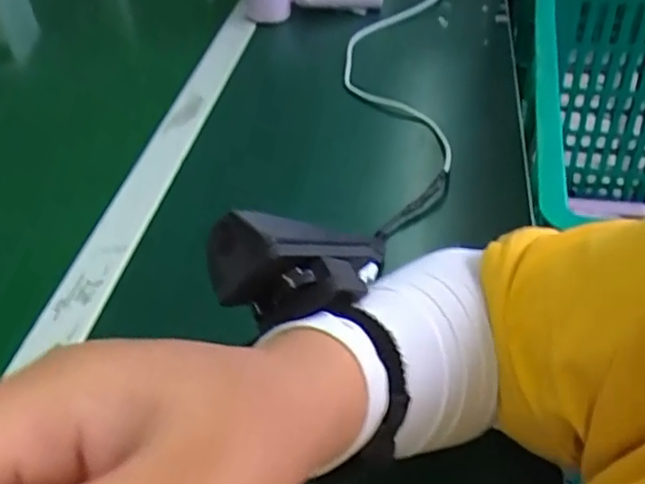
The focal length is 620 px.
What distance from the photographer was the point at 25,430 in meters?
0.12

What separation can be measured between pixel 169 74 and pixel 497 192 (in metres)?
0.87

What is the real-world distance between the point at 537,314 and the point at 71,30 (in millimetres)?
1521

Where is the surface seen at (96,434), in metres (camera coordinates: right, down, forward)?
(-0.046, 0.039, 0.127)

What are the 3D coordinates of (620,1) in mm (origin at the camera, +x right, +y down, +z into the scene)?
(317, -257, 680)

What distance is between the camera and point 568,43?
2.340ft

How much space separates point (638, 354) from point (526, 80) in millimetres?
628

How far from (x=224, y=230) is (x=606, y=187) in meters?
0.77

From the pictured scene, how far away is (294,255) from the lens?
8.52 inches

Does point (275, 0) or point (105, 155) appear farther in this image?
point (105, 155)

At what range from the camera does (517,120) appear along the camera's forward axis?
79.7cm

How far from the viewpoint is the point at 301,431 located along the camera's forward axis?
0.16 meters

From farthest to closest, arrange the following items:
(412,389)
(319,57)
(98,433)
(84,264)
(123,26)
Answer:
(123,26)
(319,57)
(84,264)
(412,389)
(98,433)

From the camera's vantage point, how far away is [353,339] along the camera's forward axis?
0.21 m

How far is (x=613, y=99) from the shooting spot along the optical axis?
2.472 feet

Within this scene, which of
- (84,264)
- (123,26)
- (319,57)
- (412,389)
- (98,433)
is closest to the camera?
(98,433)

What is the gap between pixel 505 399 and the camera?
0.952 feet

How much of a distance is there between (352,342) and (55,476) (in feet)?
0.36

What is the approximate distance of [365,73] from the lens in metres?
0.96

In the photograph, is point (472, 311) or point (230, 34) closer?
point (472, 311)

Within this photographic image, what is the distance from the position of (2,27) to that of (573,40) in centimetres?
93.1

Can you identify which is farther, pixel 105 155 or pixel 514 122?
pixel 105 155

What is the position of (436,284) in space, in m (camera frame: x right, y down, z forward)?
(0.052, 0.019, 0.289)
